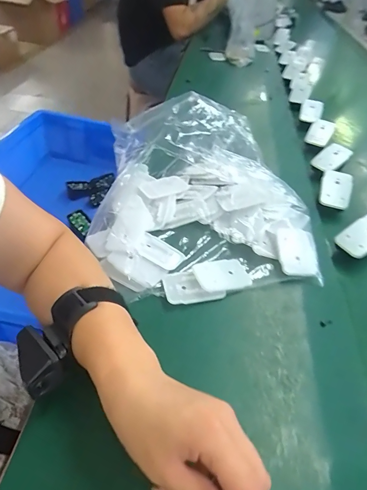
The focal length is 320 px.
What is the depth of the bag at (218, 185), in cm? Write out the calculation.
Opposite edges: (85, 236), (313, 236)
Real size ≈ 31.2 cm
Apparent size = 313 - 85 = 228 px
Distance from the camera = focal length × real size / apparent size = 320 × 31.2 / 228 = 43.8 cm
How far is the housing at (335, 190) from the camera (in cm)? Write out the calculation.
Opposite edges: (339, 172), (331, 208)
Real size ≈ 5.8 cm
Apparent size = √((339 - 331)² + (208 - 172)²) = 37 px
Distance from the camera = focal length × real size / apparent size = 320 × 5.8 / 37 = 50.2 cm
